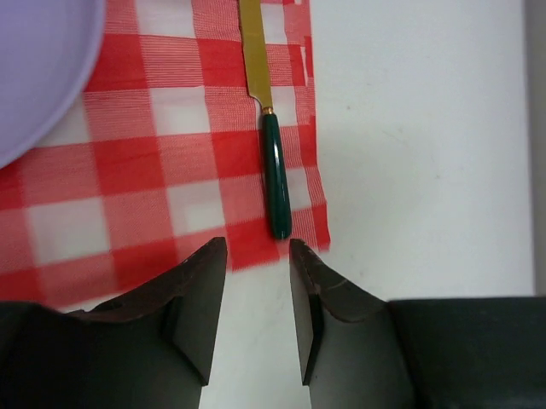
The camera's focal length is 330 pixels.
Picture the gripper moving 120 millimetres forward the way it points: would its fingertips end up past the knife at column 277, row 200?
yes
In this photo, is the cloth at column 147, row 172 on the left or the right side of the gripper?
left
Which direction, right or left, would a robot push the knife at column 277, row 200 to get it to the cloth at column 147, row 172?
left
